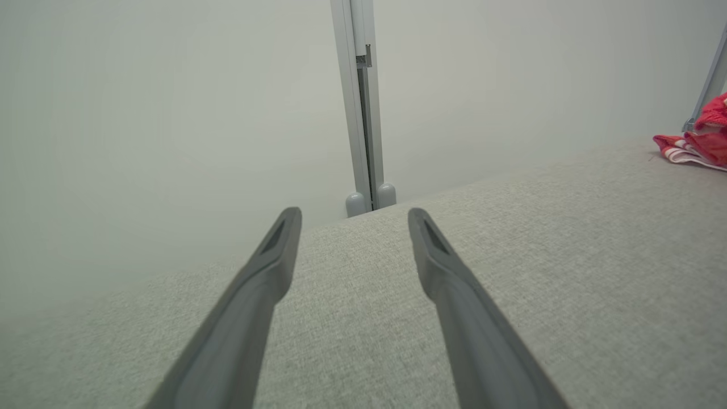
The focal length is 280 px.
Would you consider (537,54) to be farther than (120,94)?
Yes

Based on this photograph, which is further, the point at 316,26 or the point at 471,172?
the point at 471,172

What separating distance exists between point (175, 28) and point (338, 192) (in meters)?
0.344

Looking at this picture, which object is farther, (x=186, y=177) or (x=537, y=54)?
(x=537, y=54)

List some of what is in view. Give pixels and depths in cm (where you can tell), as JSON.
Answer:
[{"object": "grey vertical post", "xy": [364, 108], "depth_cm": 50.0}, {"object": "garment", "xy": [696, 145]}]

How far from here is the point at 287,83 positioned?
433 mm

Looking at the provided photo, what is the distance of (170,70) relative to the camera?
1.234ft

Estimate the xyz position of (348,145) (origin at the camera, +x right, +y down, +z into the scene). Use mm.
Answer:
(-27, -91, 508)

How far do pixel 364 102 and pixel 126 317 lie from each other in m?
0.427

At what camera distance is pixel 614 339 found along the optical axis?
132 mm

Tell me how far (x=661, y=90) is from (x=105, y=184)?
48.74 inches

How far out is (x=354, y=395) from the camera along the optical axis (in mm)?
130

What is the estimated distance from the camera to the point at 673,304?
14.3 centimetres

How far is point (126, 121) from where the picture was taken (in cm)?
38.2

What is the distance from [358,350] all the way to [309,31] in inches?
16.90

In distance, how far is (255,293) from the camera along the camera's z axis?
0.229 ft

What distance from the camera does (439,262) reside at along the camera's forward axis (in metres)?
0.074

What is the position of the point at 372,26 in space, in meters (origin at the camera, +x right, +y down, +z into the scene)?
(0.014, -0.270, 0.443)
